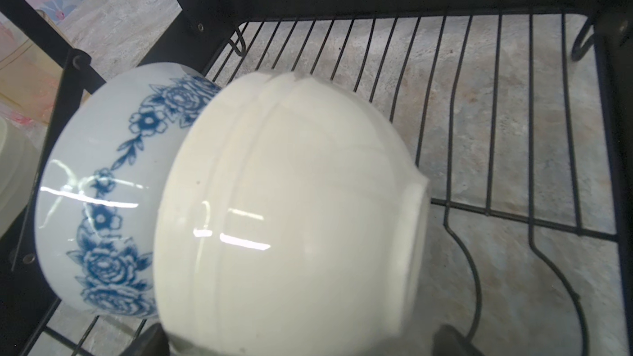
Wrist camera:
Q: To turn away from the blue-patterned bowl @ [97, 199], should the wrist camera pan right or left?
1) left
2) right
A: 2
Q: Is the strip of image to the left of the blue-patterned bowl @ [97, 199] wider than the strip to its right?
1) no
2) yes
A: 1
